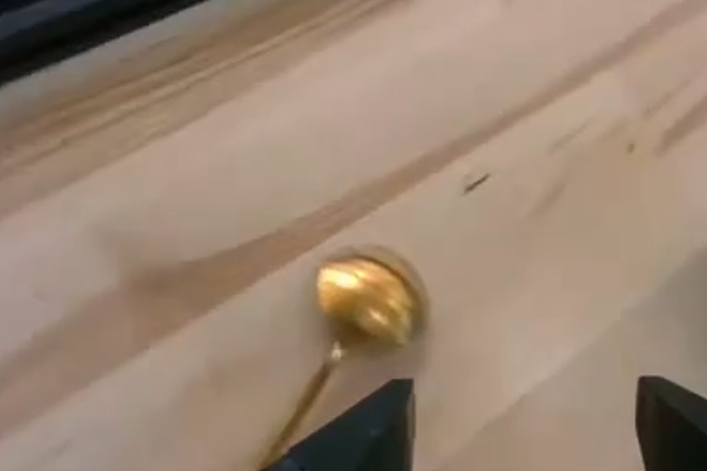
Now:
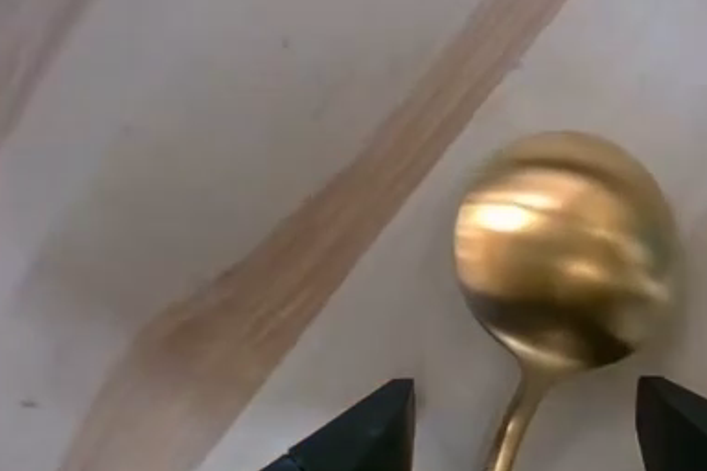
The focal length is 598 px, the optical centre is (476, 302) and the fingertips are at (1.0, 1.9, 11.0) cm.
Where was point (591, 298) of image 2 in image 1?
[379, 328]
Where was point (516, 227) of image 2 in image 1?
[351, 283]
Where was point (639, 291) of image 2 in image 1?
[404, 334]
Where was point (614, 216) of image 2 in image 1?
[400, 297]
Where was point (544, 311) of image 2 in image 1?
[352, 327]
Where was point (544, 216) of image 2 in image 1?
[366, 283]
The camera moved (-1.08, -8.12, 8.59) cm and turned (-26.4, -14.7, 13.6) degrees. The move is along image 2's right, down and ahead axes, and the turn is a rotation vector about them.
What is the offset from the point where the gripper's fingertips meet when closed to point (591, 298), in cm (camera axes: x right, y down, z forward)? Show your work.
Match in image 1: (379, 328)
Lens distortion: small
With the camera's turn undone = (379, 328) rotated by (26.4, 14.7, -13.6) degrees = (507, 45)
Parallax in y = 45 - 298 = -253 px
Pixels from centre = 45 - 302 = -257 px
Depth = (focal length · move down - pixels from centre · move ahead) / parallax = (598 · (-8.12) - (-257) · 8.59) / (-253) = (-4855.76 - (-2207.63)) / (-253) = -2648.13 / (-253) = 10.5 cm
Right of the camera = (x - centre x) · depth / focal length = (591 - 476) · 10.5 / 598 = 2.0 cm
Down from the camera = (y - centre y) · depth / focal length = (298 - 302) · 10.5 / 598 = -0.1 cm
Offset = (right, down, depth) - fingertips = (2.0, -0.1, 10.5) - (1.0, 1.9, 11.0) = (1.0, -2.0, -0.5) cm
Is that point where the fingertips would close? no
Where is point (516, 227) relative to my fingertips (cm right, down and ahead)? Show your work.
Match in image 1: (351, 283)
Lens distortion: small
With the camera's turn undone = (351, 283) rotated by (26.4, 14.7, -13.6) degrees = (465, 2)
Parallax in y = 2 - 227 = -225 px
Pixels from centre = 2 - 302 = -300 px
Depth = (focal length · move down - pixels from centre · move ahead) / parallax = (598 · (-8.12) - (-300) · 8.59) / (-225) = (-4855.76 - (-2577)) / (-225) = -2278.76 / (-225) = 10.1 cm
Right of the camera = (x - centre x) · depth / focal length = (516 - 476) · 10.1 / 598 = 0.7 cm
Down from the camera = (y - centre y) · depth / focal length = (227 - 302) · 10.1 / 598 = -1.3 cm
Offset = (right, down, depth) - fingertips = (0.7, -1.3, 10.1) - (1.0, 1.9, 11.0) = (-0.3, -3.2, -0.9) cm
Is that point where the fingertips would close? no
